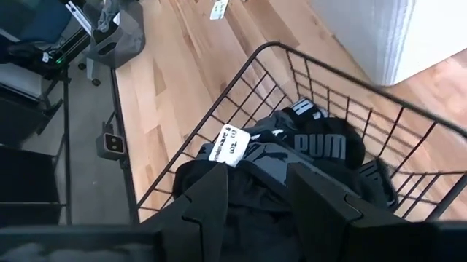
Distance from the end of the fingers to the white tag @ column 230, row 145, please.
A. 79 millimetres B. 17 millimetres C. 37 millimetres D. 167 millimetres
D. 167 millimetres
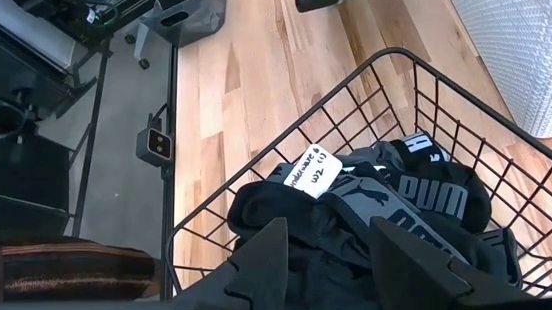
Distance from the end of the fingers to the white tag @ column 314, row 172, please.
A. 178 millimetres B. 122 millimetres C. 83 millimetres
A. 178 millimetres
